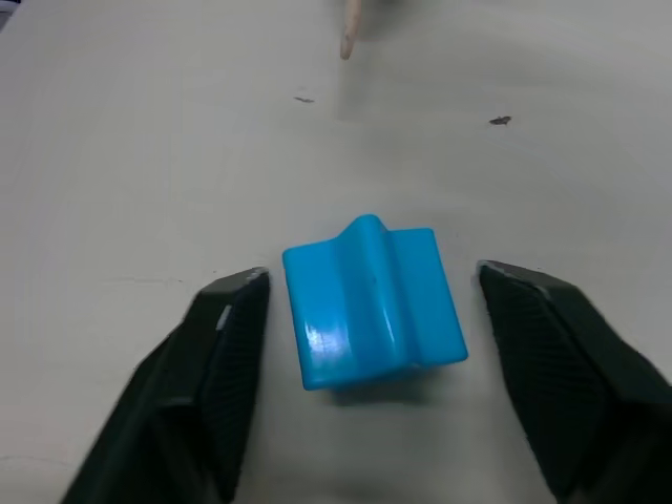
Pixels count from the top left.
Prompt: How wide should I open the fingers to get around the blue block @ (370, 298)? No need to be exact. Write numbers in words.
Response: thirty-three millimetres

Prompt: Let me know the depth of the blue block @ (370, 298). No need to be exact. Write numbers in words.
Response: eighty millimetres

